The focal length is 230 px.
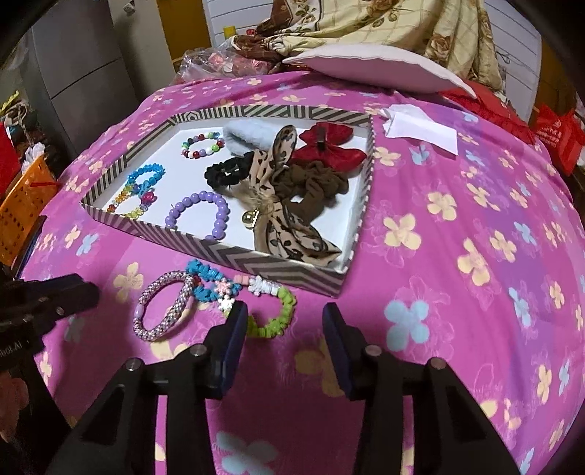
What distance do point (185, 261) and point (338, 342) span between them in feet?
0.455

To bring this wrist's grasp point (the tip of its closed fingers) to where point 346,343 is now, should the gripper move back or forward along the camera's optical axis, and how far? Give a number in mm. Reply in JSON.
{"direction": "back", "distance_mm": 46}

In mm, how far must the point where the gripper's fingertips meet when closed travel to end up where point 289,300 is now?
10

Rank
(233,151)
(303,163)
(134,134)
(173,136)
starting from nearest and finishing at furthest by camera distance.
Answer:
(303,163), (233,151), (173,136), (134,134)

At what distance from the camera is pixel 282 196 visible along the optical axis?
0.608 ft

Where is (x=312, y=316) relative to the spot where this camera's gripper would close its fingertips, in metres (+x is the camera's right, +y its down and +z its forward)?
(0.019, 0.007, 0.010)

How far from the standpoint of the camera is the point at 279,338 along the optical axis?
0.440ft

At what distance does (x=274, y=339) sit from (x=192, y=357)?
0.228 feet

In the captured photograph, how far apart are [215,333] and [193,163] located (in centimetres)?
24.4

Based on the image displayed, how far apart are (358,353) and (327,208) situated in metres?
0.135

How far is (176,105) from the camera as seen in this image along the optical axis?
0.487 meters

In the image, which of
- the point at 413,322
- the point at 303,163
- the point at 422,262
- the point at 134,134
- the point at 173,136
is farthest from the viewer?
the point at 134,134

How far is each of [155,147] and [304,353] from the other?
0.372m

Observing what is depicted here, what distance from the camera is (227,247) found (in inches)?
5.17

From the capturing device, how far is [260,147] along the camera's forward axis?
0.217m

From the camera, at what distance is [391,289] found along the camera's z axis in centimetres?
14.2

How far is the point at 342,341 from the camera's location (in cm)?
8.4

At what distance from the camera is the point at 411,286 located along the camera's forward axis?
141mm

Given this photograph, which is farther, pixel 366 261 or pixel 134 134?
pixel 134 134

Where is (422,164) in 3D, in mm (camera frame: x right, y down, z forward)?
(170, -103, 218)

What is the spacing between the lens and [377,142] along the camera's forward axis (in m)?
0.254

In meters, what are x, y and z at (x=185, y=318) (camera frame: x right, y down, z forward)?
(-0.070, 0.049, 0.147)

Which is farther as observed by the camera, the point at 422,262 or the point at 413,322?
the point at 422,262

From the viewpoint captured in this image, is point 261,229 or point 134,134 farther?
point 134,134

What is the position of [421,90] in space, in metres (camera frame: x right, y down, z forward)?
(0.327, -0.374, 0.346)

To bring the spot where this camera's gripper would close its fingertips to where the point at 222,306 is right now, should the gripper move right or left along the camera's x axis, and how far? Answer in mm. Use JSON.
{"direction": "left", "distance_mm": 41}

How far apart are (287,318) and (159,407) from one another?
0.373 feet
